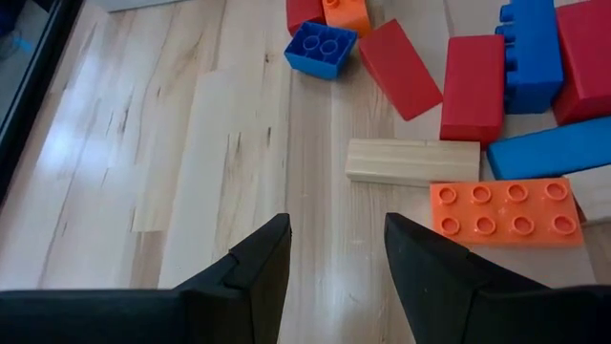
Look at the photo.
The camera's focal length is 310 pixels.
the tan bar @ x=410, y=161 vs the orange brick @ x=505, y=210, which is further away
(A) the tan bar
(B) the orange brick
A
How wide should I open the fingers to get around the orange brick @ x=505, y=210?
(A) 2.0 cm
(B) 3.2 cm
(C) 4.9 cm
B
